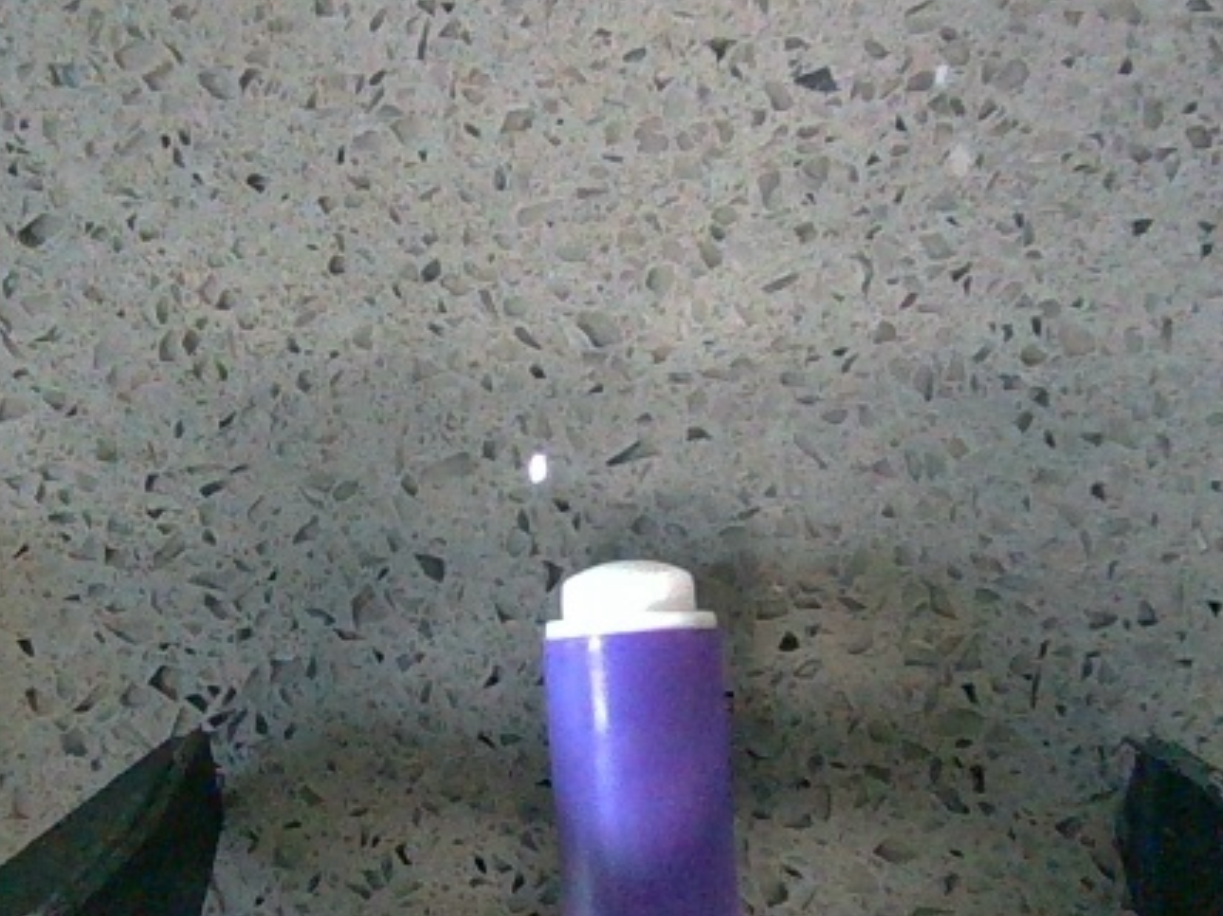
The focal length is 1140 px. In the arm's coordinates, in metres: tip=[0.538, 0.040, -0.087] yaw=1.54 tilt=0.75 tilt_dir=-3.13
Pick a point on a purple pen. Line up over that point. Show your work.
Purple pen: at (641, 726)
Where the gripper would land: (653, 784)
Gap right in the picture: about -0.002 m
Gap up in the picture: about 0.005 m
Picture right, in the arm's axes = (cos(yaw), sin(yaw)) = (cos(1.54), sin(1.54)) = (0.031, 1.000)
Picture up, in the arm's axes = (-sin(yaw), cos(yaw)) = (-1.000, 0.031)
Move = gap right * picture right + gap up * picture up = -0.002 * (0.031, 1.000) + 0.005 * (-1.000, 0.031) = (-0.005, -0.002) m
Goal = tip + move = (0.538, 0.040) + (-0.005, -0.002) = (0.533, 0.038) m
Length of the move = sqrt((-0.005)^2 + (-0.002)^2) = 0.005 m
Lined up before moving (within 0.02 m)? 0.005 < 0.02, so yes
